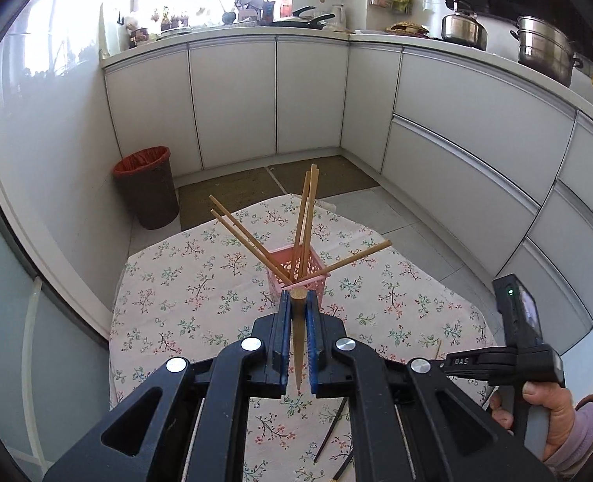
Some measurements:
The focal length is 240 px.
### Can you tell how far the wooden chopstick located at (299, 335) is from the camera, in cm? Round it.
12 centimeters

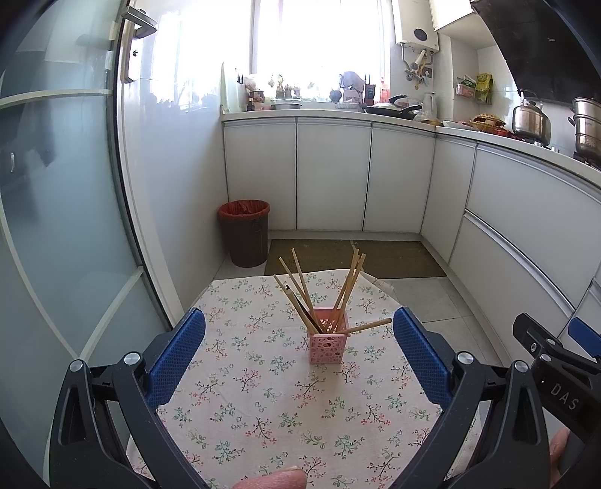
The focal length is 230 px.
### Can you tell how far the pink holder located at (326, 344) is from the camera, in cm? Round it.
41 centimeters

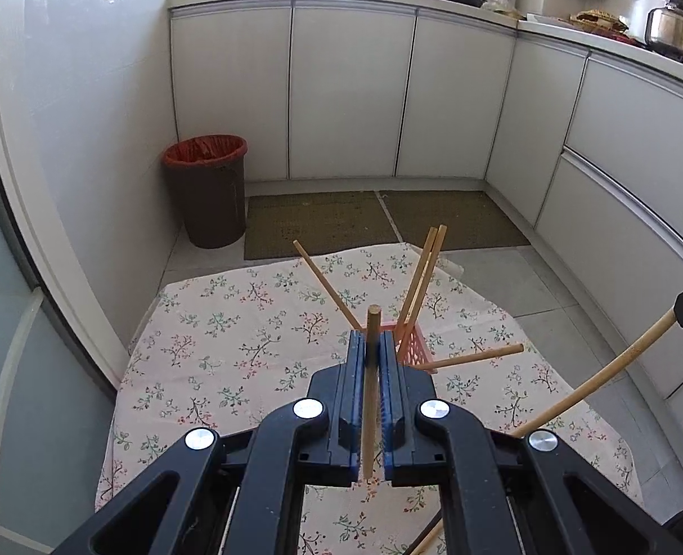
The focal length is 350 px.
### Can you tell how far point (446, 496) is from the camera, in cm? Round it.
6 centimeters

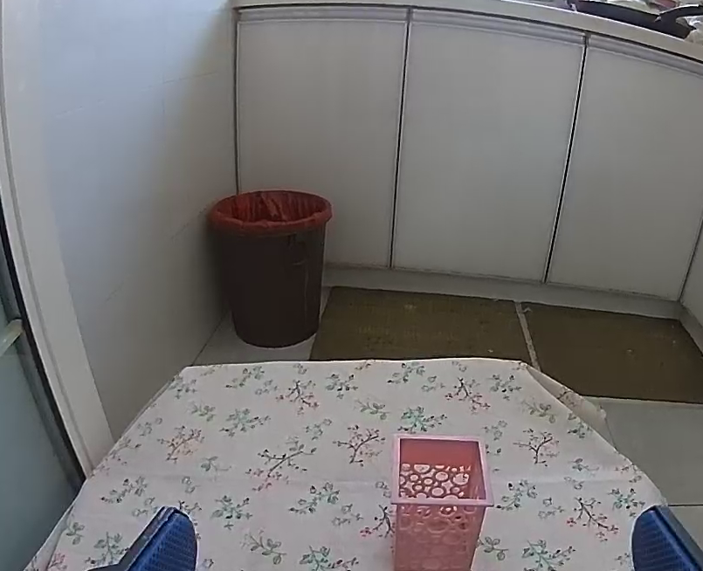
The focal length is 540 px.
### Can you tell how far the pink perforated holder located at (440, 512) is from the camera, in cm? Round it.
38 centimeters

